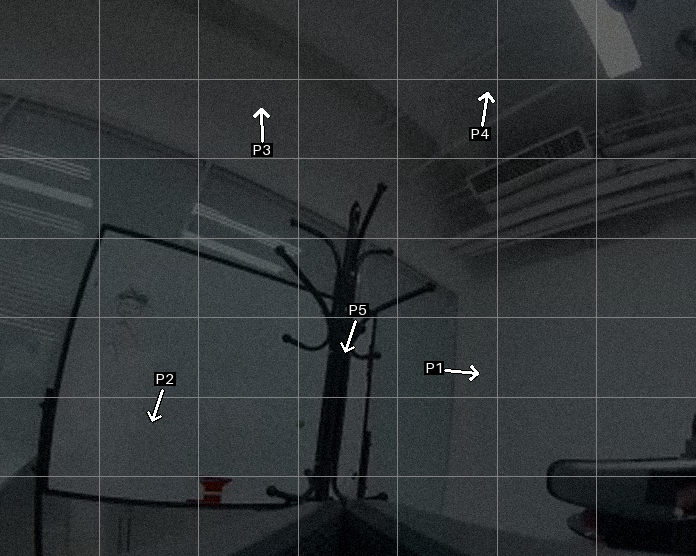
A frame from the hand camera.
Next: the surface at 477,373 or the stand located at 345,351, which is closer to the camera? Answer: stand located at 345,351
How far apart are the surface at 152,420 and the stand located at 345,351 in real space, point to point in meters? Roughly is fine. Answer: 0.7
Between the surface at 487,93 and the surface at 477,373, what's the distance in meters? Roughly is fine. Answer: 2.2
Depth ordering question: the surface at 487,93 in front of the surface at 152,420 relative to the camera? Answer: No
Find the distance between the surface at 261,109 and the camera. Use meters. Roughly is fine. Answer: 1.8
